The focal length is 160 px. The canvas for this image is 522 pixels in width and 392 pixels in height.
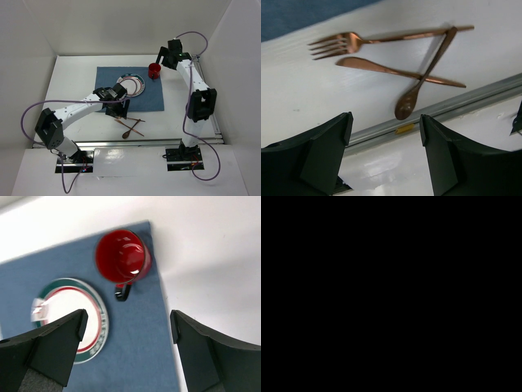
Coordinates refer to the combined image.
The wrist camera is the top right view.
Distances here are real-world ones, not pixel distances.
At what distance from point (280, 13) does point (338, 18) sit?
5.7 centimetres

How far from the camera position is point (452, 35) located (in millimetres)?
212

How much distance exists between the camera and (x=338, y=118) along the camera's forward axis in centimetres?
12.9

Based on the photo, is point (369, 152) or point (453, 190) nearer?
point (453, 190)

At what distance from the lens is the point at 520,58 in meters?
0.271

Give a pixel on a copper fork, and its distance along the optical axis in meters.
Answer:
(342, 43), 0.199 meters

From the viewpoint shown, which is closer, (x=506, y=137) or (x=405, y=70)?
(x=405, y=70)

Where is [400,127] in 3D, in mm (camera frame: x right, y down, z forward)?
(18, 53, 310)

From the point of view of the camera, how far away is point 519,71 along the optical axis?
28.7cm

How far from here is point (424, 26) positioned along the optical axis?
8.22 inches

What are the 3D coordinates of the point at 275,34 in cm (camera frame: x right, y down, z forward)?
(-12.8, -7.1, 17.4)

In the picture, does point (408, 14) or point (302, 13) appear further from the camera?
point (408, 14)

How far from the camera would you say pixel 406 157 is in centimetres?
35.5

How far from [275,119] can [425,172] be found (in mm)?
350

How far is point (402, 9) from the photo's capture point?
0.193m

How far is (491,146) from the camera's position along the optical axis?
39.8cm

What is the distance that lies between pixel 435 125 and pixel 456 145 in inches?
1.45

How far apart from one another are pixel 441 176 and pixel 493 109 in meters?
0.285
